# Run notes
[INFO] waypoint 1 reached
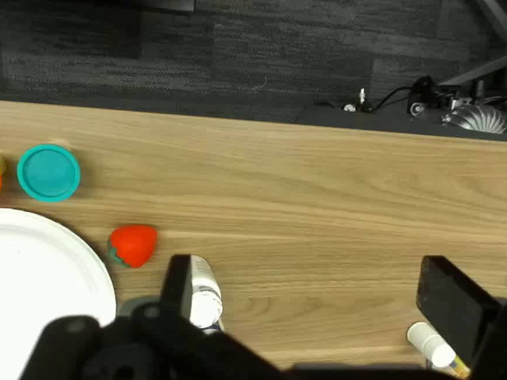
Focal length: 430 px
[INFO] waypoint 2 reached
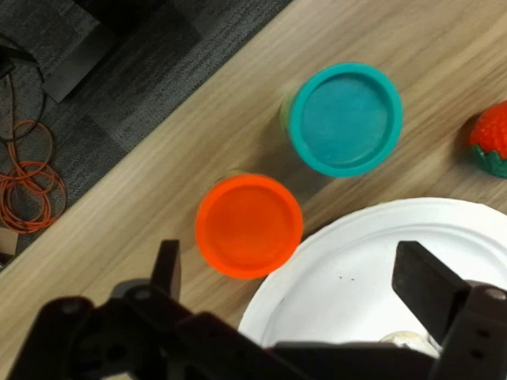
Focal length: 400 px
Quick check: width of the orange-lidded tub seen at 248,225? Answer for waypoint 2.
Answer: Approximately 5.1 cm.
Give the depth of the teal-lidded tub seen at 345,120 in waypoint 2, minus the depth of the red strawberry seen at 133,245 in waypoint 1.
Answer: -23.2 cm.
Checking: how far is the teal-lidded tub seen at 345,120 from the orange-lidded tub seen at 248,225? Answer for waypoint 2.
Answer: Approximately 6.6 cm.
